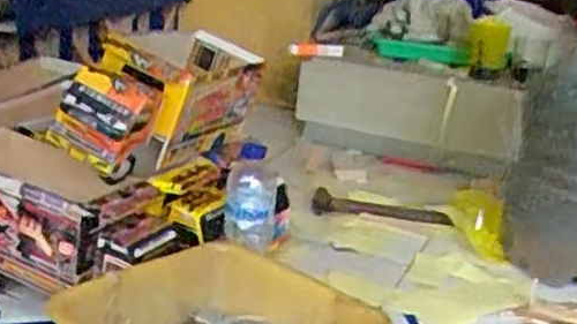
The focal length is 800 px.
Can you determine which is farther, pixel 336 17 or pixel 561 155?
pixel 336 17

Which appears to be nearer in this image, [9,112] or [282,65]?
[9,112]

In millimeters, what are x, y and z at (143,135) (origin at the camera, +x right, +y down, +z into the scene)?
(-174, -32, 954)

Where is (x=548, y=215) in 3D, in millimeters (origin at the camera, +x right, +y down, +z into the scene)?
(400, 82, 1246)

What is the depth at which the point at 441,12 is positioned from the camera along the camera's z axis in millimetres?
1687

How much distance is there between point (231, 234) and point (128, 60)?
0.252 metres

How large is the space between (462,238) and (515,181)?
127 mm

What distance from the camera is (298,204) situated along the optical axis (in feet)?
4.686

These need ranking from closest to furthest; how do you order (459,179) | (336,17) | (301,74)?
(459,179) < (301,74) < (336,17)

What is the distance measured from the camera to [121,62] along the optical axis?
96.9cm

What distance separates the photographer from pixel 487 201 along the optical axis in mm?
1316

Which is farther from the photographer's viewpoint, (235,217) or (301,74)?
(301,74)

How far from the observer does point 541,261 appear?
1273 mm

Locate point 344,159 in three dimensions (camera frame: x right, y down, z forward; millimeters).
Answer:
(112, -4, 1612)

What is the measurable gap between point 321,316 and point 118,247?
0.823 feet

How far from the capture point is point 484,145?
1553 millimetres

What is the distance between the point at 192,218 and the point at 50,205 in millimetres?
187

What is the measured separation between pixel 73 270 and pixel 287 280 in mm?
261

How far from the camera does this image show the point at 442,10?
167.4cm

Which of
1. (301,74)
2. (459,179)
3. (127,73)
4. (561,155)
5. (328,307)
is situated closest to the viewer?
(328,307)

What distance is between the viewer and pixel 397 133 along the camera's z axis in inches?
66.59

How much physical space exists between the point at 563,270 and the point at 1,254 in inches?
32.42

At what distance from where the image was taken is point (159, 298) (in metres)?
0.906
